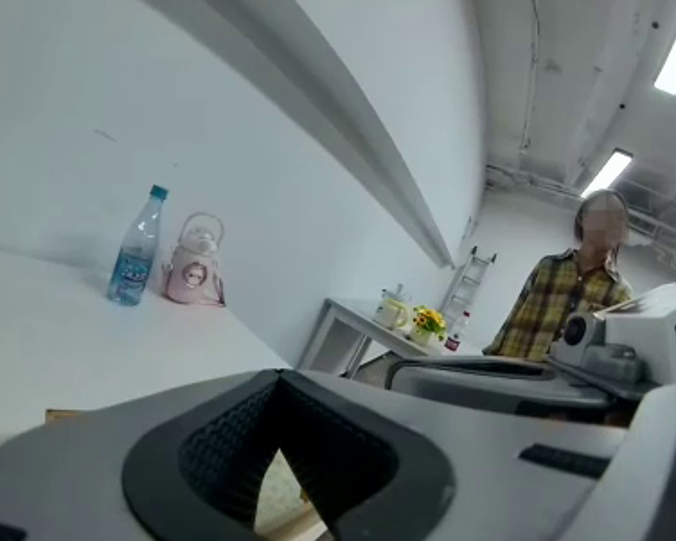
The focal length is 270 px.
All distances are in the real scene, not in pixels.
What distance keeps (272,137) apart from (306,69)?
234mm

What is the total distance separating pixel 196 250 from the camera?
50.4 cm

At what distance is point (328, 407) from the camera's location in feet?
0.280

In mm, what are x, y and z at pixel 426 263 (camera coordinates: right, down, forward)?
(969, -70, 2982)

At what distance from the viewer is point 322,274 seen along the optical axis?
4.118 ft

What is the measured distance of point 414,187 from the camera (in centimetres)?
143.6

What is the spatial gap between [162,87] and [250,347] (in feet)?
1.900

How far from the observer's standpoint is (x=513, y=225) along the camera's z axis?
417.8 cm

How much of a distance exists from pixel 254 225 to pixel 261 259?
13.6 cm

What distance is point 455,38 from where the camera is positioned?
4.174 ft

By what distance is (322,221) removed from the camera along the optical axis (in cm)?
108.9

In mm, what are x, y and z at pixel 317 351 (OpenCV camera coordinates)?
(-99, 420, 1391)

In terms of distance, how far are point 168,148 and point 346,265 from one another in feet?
3.450

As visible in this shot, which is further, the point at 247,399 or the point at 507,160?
the point at 507,160

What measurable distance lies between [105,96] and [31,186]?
22.3 cm

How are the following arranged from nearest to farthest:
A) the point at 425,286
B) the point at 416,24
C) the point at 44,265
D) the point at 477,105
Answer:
the point at 44,265, the point at 416,24, the point at 477,105, the point at 425,286

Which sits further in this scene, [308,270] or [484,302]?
[484,302]

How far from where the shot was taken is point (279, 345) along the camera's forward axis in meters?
1.207

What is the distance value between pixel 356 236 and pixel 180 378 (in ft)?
3.786

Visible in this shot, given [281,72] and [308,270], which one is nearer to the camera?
[281,72]

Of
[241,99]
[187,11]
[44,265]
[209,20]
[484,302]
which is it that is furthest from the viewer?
[484,302]

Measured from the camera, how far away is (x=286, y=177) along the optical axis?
819 mm

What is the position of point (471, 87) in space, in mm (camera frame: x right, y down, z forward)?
(1123, -1397, 1839)
